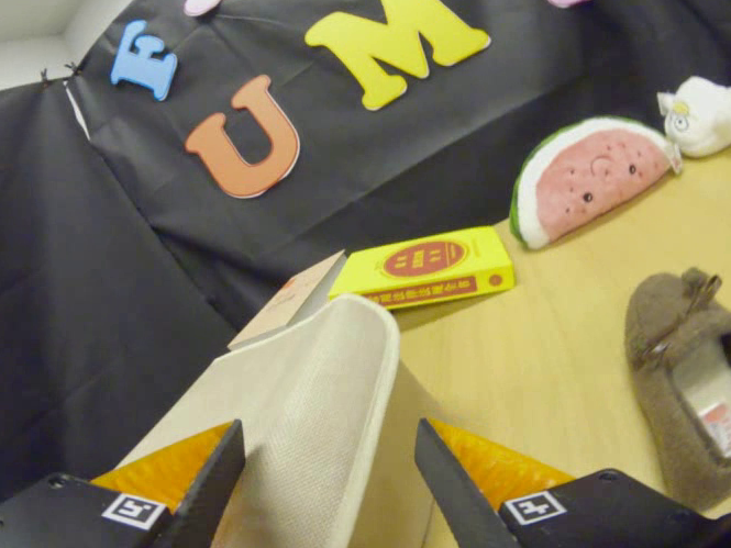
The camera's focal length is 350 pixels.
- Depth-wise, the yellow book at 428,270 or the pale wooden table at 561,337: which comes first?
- The pale wooden table
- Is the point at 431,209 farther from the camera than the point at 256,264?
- No
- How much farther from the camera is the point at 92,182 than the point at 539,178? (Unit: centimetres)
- About 40.9 centimetres
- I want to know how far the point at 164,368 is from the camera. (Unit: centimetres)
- About 87.5 centimetres
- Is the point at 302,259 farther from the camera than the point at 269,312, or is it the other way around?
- The point at 302,259
